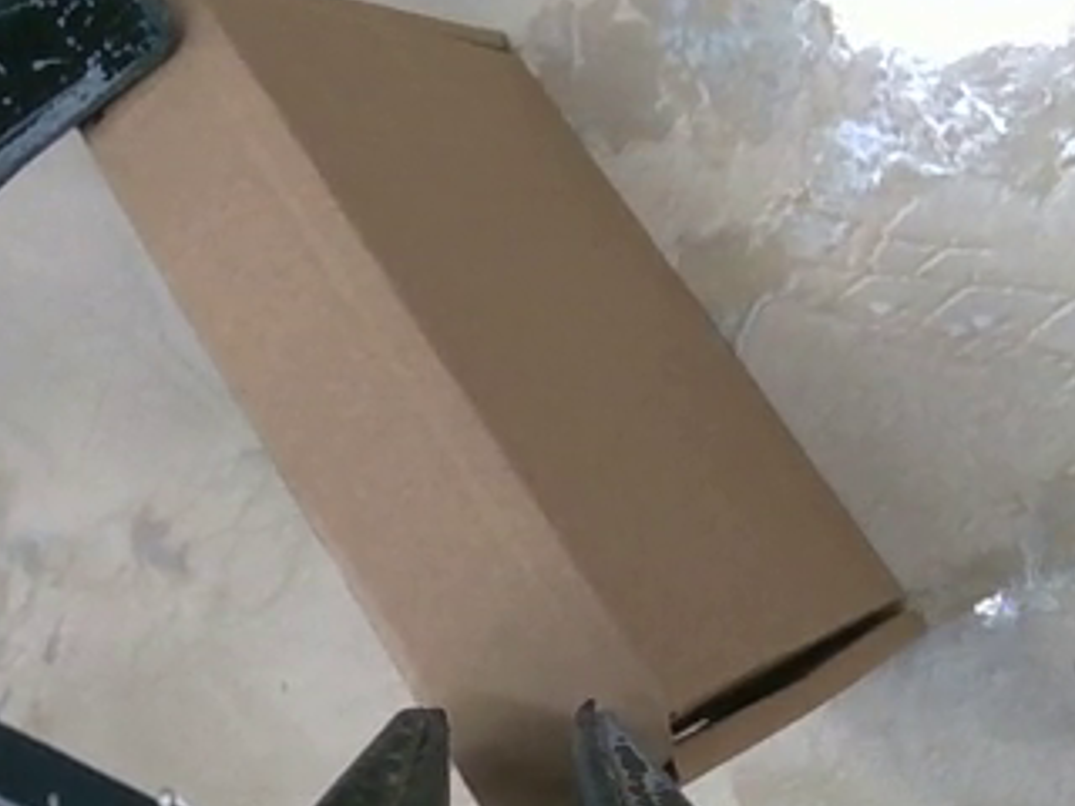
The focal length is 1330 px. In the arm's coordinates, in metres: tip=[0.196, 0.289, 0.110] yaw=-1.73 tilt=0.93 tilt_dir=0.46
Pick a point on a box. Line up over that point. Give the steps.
Box: at (569, 508)
Going straight down, the gripper lands at: (606, 700)
Error right in the picture ≈ -0.010 m
Error up in the picture ≈ 0.023 m
Picture right, in the arm's axes = (cos(yaw), sin(yaw)) = (cos(-1.73), sin(-1.73)) = (-0.159, -0.987)
Picture up, in the arm's axes = (-sin(yaw), cos(yaw)) = (0.987, -0.159)
Move = error right * picture right + error up * picture up = -0.010 * (-0.159, -0.987) + 0.023 * (0.987, -0.159) = (0.024, 0.006) m
Target = tip + move = (0.196, 0.289) + (0.024, 0.006) = (0.220, 0.295) m
Length of the move = sqrt(0.024^2 + 0.006^2) = 0.025 m
Lined up already (within 0.02 m)? 0.025 >= 0.02, so no
